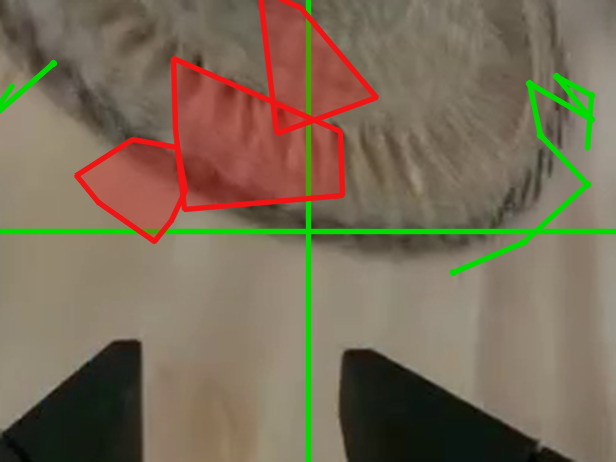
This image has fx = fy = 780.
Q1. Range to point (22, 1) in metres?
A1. Around 0.319 metres

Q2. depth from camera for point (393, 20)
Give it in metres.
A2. Around 0.459 metres

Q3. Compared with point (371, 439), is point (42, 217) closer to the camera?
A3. No

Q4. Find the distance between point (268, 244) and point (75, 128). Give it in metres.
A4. Around 0.094 metres

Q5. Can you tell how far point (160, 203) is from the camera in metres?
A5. Around 0.313 metres

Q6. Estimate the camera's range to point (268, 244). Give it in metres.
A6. Around 0.335 metres

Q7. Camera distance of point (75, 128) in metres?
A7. Around 0.308 metres

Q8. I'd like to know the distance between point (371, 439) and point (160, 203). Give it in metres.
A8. Around 0.231 metres

